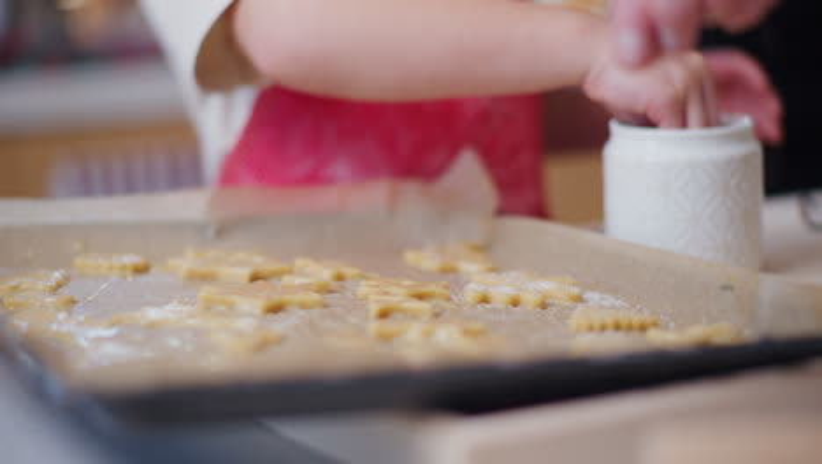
the white ceramic jar range from camera: 0.904 meters.
the crinkle-cut dough piece at <259, 297> depth value: 0.882 meters.
the point at <666, 297> range from camera: 0.867 meters.
